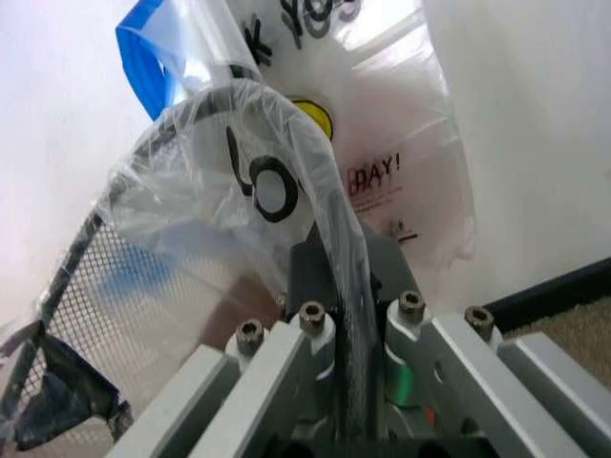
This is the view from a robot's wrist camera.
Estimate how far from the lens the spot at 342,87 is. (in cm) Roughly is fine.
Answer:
31
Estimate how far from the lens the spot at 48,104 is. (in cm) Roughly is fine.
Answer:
39
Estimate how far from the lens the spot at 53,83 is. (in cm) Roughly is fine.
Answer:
37
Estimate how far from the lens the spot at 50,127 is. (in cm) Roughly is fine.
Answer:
40
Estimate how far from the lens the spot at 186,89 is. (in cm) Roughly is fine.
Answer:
28
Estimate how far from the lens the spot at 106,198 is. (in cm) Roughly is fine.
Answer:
19
